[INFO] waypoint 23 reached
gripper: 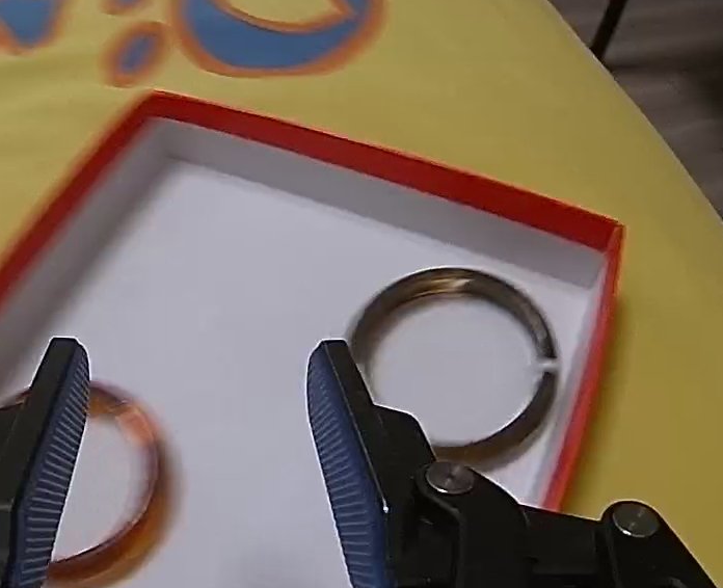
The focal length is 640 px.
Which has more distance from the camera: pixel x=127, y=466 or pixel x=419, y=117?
pixel x=419, y=117

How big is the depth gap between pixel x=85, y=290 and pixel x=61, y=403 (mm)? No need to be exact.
151

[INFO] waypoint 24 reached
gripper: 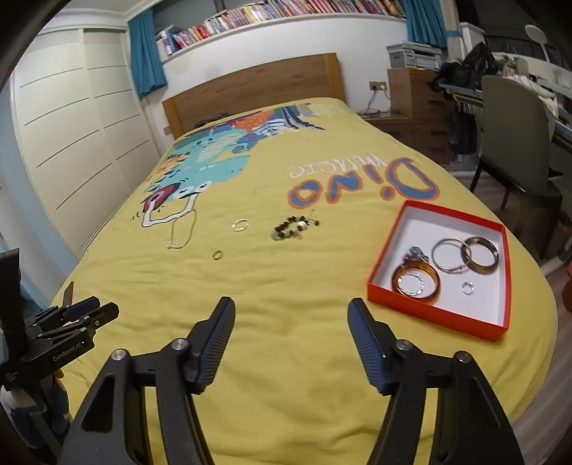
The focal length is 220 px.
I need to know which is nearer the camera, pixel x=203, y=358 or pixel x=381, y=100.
pixel x=203, y=358

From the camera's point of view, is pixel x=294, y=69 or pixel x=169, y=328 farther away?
pixel x=294, y=69

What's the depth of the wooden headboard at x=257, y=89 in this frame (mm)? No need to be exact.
1461

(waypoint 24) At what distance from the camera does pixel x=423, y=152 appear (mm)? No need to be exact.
1471

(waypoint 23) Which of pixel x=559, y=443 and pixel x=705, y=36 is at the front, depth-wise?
pixel x=559, y=443

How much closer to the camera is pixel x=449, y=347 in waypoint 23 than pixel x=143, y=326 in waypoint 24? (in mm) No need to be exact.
84

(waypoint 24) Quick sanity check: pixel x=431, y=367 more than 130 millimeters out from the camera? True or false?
False

